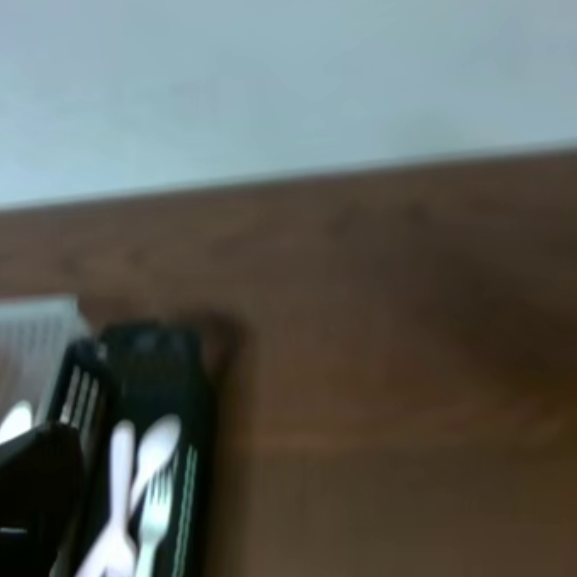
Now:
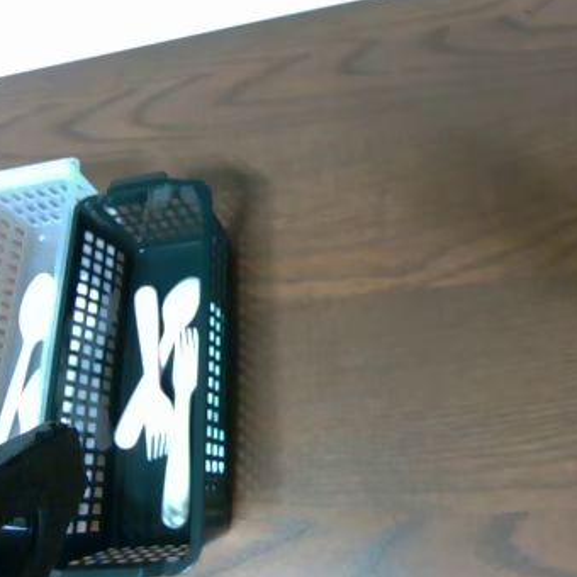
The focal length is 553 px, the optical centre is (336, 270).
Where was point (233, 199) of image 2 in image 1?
[219, 348]
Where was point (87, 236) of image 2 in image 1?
[74, 377]
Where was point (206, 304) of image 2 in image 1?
[185, 456]
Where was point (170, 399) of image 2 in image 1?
[135, 547]
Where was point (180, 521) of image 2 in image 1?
out of view
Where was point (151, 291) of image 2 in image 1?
[130, 433]
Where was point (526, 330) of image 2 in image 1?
[496, 495]
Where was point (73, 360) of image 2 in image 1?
hidden
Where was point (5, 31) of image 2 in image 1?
[22, 173]
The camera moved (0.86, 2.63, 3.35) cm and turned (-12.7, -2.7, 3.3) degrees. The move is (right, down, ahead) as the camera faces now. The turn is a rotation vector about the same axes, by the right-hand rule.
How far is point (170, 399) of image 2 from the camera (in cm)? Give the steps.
In image 1: (135, 547)
Lens distortion: small
With the camera's turn undone = (135, 547) rotated by (12.7, 2.7, -3.3) degrees = (190, 413)
Parallax in x = 190 - 170 = 20 px
Pixels from centre = 190 - 336 = -146 px
Depth = (focal length · move right - pixels from centre · move ahead) / parallax = (553 · 0.86 - (-146) · 3.35) / 20 = (475.58 - (-489.1)) / 20 = 964.68 / 20 = 48.2 cm
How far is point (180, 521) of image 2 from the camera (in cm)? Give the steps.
In image 1: out of view, so can't triangulate
Depth by eye ≈ 42.8 cm
